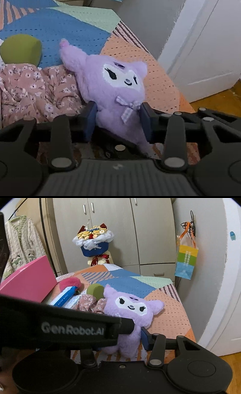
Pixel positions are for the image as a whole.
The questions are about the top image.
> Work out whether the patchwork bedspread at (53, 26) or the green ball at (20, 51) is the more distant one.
The patchwork bedspread is the more distant one.
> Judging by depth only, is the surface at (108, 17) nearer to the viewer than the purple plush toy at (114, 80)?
No.
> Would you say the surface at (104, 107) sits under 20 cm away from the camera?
Yes.
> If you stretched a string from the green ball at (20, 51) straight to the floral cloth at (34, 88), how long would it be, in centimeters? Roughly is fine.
~5 cm
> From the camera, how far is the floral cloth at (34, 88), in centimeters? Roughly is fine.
It's roughly 15 cm from the lens.
